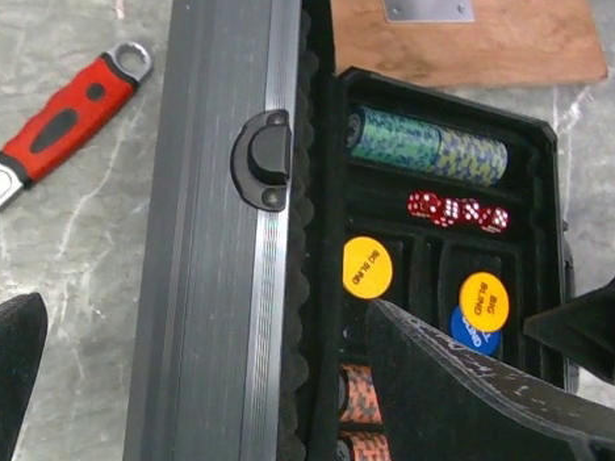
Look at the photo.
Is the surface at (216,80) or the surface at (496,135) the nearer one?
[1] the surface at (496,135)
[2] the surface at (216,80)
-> 2
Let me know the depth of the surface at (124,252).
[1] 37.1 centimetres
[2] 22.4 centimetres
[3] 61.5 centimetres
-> 1
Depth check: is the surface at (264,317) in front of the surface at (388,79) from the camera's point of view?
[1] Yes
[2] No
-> 1
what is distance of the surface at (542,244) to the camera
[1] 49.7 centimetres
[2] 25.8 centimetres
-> 1
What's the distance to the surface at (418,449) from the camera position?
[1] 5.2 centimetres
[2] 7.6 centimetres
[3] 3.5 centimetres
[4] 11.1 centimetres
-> 4
